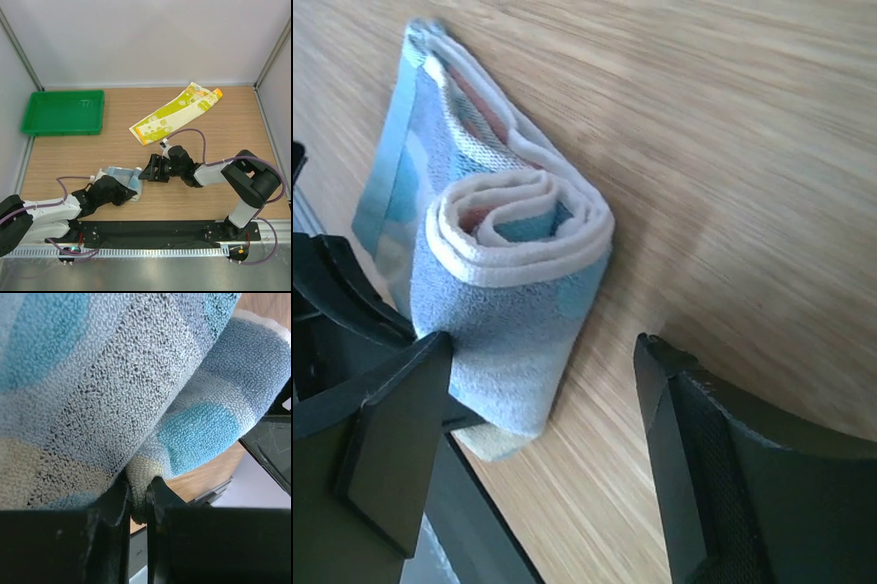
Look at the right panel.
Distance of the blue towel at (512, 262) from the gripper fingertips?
The gap is 33 mm.
